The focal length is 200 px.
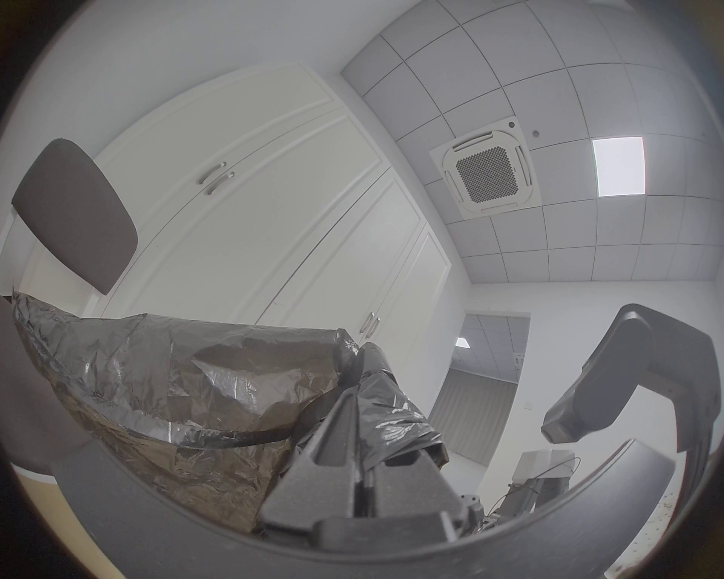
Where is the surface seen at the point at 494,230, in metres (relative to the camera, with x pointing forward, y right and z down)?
(1.981, 1.574, -0.712)

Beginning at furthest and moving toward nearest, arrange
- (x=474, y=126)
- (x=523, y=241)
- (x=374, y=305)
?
(x=523, y=241) → (x=474, y=126) → (x=374, y=305)

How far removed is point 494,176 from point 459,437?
660.4 cm

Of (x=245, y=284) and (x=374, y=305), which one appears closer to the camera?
(x=245, y=284)

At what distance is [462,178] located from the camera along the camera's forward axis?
1702 millimetres

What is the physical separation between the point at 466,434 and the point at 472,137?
6.912 m

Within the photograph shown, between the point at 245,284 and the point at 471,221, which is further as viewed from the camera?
the point at 471,221

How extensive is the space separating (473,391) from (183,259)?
722.4 cm

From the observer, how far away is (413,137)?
5.338ft

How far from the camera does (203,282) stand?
1.529ft

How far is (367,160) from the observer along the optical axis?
2.739 feet

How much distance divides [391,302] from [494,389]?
6398 mm

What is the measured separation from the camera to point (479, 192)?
1.699 m

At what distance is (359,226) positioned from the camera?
81.0 cm

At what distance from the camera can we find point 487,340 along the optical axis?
3.901 m

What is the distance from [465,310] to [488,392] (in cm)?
437.3

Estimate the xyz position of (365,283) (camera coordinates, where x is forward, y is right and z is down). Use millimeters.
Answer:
(836, 19, -30)

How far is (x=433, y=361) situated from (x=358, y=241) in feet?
6.645

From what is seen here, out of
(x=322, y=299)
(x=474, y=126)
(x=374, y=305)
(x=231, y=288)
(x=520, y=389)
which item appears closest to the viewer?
(x=231, y=288)

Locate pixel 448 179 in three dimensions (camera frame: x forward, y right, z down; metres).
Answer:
(1.795, 0.927, -1.182)

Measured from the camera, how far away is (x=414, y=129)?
1548 mm

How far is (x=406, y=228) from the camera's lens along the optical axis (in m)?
1.005
